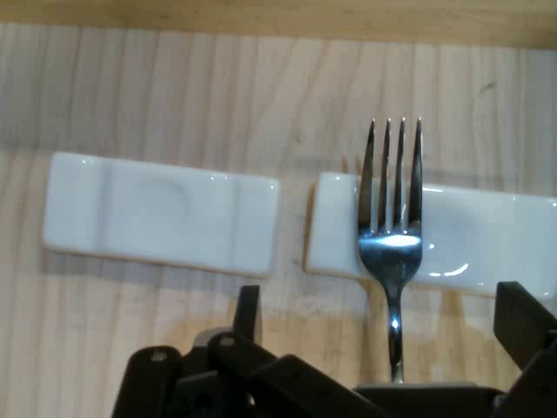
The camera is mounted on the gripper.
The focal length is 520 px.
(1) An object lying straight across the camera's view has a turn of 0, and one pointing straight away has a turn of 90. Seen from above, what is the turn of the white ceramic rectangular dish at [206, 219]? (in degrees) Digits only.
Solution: 8
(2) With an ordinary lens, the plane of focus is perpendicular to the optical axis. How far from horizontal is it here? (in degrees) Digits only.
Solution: 11
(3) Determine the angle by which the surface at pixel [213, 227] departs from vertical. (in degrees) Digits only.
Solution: 80
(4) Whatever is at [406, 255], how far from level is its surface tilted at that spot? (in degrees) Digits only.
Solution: 10
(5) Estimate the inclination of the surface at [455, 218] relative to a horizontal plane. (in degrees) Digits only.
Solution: 10
